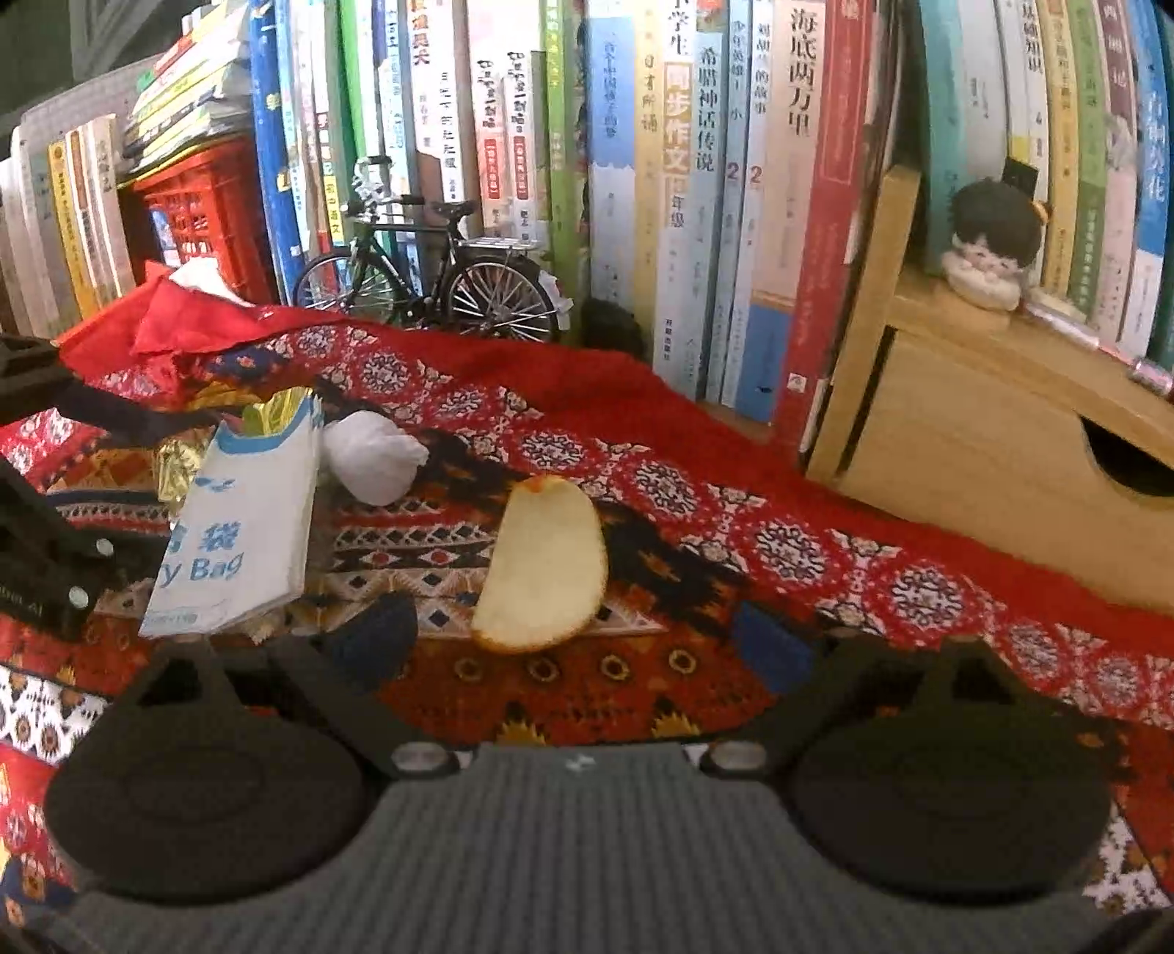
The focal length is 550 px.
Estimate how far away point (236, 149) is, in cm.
26.1
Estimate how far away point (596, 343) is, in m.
0.283
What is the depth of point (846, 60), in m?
0.119
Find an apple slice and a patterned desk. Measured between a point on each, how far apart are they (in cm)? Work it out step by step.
Apple slice: at (544, 564), depth ≈ 17.1 cm
Patterned desk: at (844, 558), depth ≈ 17.7 cm
Difference in the image plane ≈ 10.6 cm
Depth difference = 17.7 - 17.1 = 0.6 cm
Distance = √(difference in the image plane² + depth difference²) = √(10.6² + 0.6²) = 10.6 cm
